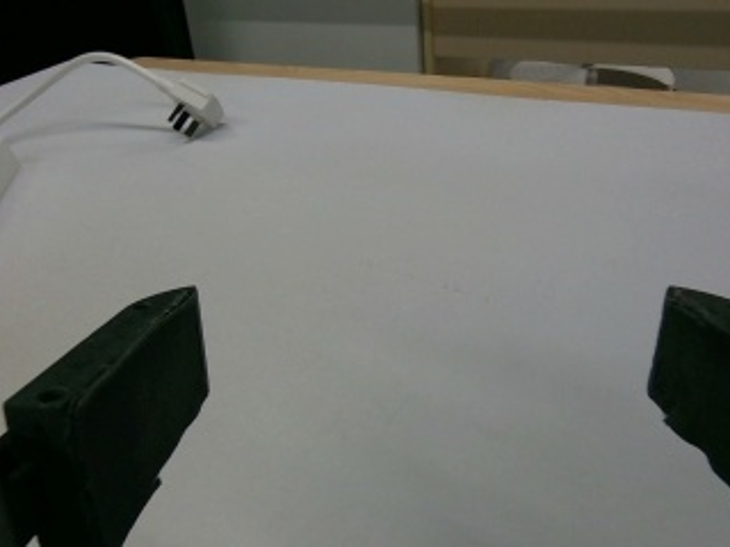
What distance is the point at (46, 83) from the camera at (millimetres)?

Approximately 433 millimetres.

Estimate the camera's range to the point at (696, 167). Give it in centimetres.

Approximately 27.9 centimetres.

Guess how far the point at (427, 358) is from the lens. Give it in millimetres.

Approximately 193 millimetres.

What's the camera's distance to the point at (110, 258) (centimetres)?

Approximately 27.7 centimetres.

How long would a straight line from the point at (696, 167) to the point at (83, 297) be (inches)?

Approximately 13.5 inches.

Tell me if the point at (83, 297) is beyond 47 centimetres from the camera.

No.

